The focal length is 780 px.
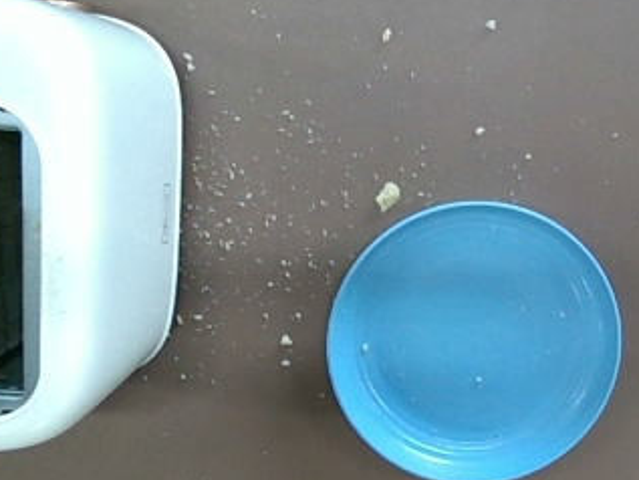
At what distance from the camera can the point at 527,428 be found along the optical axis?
53.4 centimetres

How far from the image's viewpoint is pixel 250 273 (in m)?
0.542

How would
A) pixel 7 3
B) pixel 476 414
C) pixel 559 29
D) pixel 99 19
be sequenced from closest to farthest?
pixel 7 3 → pixel 99 19 → pixel 559 29 → pixel 476 414

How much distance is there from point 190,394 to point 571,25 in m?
0.361

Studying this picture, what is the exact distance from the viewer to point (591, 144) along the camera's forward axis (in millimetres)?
508

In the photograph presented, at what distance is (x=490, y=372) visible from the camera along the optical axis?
53.3 centimetres

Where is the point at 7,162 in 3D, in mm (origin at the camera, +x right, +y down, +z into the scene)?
(-151, -38, 406)

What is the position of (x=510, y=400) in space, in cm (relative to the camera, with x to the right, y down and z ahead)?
(13.4, 11.3, 53.4)

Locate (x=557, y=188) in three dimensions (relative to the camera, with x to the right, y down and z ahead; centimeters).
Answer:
(16.1, -3.5, 51.5)

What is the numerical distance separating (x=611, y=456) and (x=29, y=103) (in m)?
0.439

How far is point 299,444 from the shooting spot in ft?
1.837

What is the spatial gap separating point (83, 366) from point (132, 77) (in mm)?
153

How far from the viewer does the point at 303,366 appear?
1.805 feet

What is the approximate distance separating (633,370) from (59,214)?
0.387 m

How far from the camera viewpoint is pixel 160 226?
0.484m

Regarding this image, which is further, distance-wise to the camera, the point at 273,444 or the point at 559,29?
the point at 273,444

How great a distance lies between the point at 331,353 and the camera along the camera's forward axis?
522mm

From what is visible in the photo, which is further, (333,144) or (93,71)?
(333,144)

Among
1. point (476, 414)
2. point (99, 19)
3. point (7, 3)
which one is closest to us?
point (7, 3)

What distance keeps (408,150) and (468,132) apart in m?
0.042

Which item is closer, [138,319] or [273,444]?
[138,319]

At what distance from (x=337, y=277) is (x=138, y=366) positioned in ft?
0.459

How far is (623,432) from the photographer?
1.765 feet
